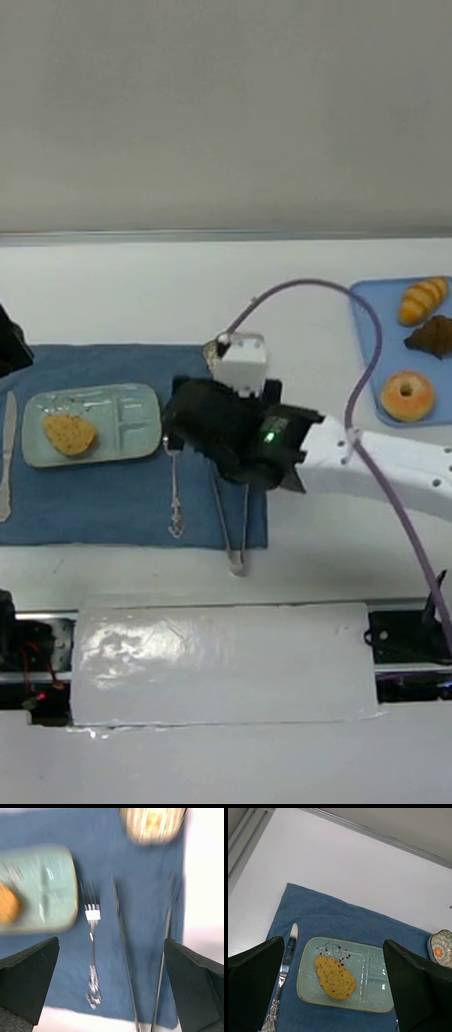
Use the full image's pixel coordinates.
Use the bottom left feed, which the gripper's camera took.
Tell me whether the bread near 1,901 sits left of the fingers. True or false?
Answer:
true
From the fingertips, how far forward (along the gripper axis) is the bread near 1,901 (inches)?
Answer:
~5.3 in
